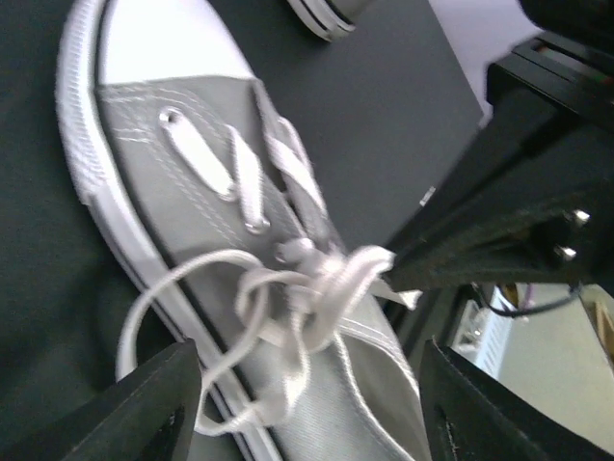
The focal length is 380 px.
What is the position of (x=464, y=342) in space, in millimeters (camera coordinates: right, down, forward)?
(134, 96, 321)

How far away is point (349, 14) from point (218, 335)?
255 mm

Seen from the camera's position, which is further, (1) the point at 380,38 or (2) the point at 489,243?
(1) the point at 380,38

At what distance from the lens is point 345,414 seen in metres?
0.15

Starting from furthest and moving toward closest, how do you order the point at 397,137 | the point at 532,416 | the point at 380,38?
the point at 380,38
the point at 397,137
the point at 532,416

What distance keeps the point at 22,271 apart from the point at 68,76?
6.9 centimetres

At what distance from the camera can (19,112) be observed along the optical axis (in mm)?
138

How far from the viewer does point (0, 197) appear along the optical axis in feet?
0.41

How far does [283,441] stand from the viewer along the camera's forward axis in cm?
14.2

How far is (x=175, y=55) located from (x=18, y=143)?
2.54 inches

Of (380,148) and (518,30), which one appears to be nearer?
(380,148)

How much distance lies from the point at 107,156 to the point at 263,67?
14.6 centimetres

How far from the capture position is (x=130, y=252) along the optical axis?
13.5cm

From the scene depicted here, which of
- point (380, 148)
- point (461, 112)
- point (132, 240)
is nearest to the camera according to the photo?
point (132, 240)

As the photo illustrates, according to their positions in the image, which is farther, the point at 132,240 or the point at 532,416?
the point at 132,240

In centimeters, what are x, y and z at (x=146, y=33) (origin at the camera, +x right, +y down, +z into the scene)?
(-5.9, -7.3, 13.9)

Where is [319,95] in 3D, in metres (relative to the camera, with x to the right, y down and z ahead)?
(0.009, -0.100, 0.282)

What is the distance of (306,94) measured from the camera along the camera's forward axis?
0.27 metres

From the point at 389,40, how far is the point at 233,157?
1.128 ft

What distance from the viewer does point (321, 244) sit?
138 millimetres

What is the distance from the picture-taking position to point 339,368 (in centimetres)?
14.8

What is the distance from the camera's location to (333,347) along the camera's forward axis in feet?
0.48

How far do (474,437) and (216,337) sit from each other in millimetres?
95
